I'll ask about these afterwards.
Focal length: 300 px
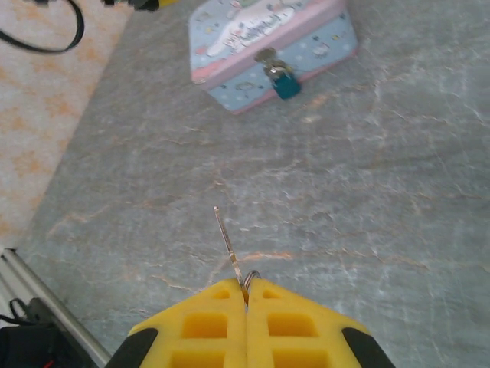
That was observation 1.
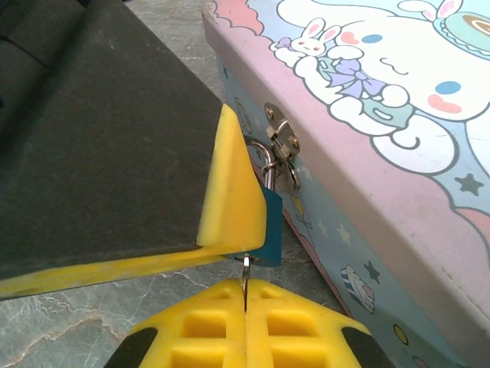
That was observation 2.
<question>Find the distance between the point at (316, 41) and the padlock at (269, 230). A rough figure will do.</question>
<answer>3 in.</answer>
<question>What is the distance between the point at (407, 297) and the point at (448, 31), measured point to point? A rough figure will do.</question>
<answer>4 in.</answer>
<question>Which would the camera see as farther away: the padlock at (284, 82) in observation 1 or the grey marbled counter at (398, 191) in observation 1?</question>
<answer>The padlock.</answer>
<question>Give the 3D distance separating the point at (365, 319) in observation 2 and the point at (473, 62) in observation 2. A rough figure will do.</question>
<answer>4 in.</answer>
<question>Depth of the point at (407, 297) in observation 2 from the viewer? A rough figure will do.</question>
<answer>3 in.</answer>
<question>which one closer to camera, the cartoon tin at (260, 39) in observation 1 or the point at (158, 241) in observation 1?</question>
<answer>The cartoon tin at (260, 39) in observation 1.</answer>
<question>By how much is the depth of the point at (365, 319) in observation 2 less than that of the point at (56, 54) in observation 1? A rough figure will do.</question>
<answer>21 in.</answer>
